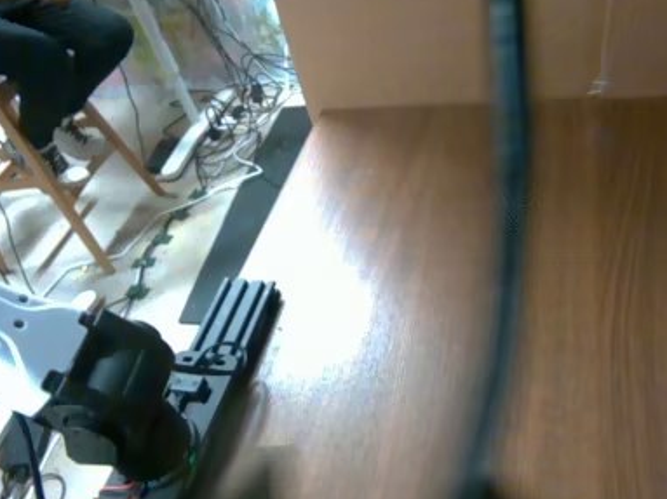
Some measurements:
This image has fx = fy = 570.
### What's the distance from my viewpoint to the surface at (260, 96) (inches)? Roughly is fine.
It's about 100 in away.

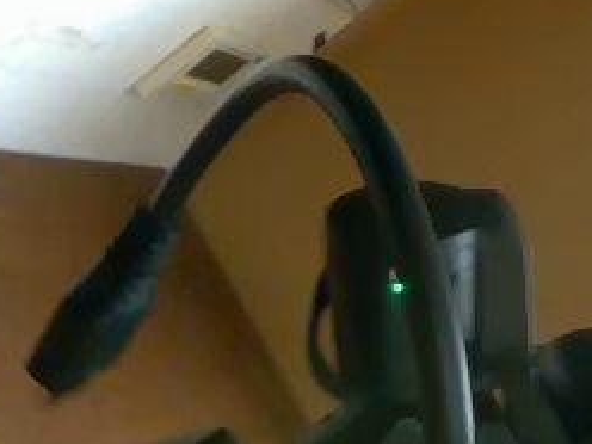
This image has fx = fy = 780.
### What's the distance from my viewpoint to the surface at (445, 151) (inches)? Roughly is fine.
It's about 41 in away.

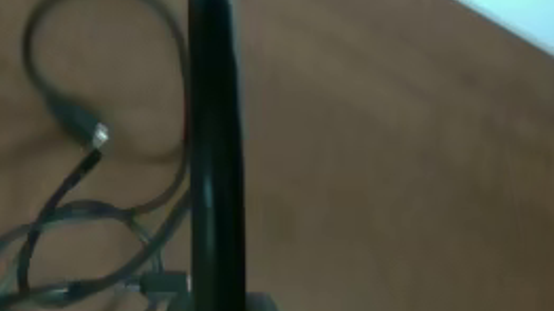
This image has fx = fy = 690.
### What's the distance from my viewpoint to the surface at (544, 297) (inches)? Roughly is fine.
It's about 23 in away.

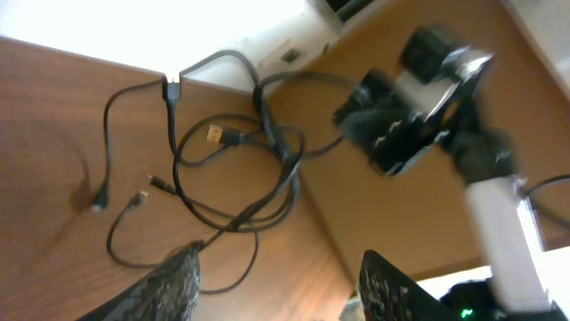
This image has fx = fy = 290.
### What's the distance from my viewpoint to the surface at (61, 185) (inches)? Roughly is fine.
It's about 17 in away.

